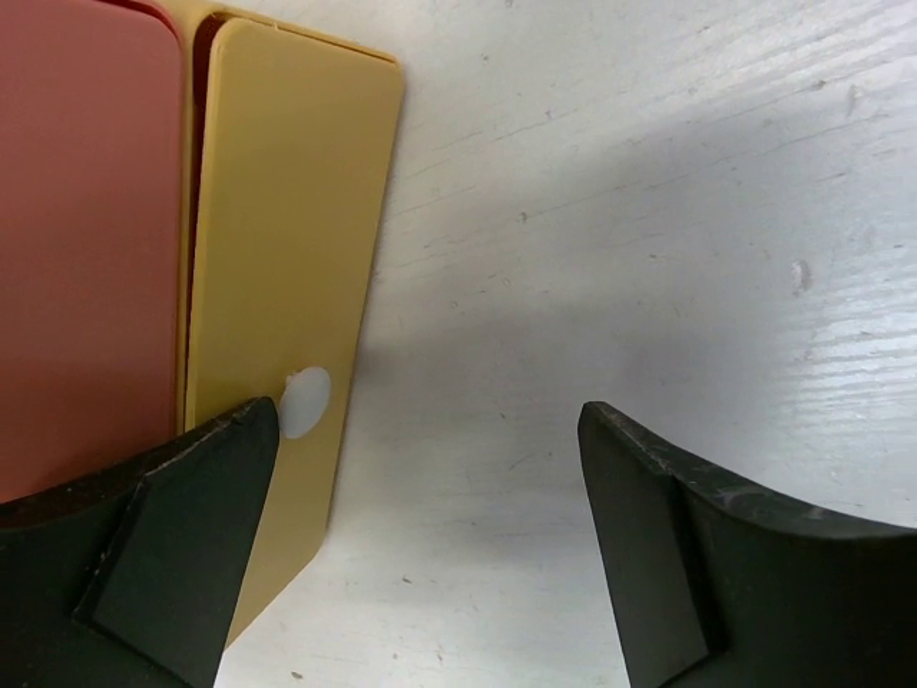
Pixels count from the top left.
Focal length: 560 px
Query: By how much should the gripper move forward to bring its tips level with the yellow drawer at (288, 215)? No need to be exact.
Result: 19 mm.
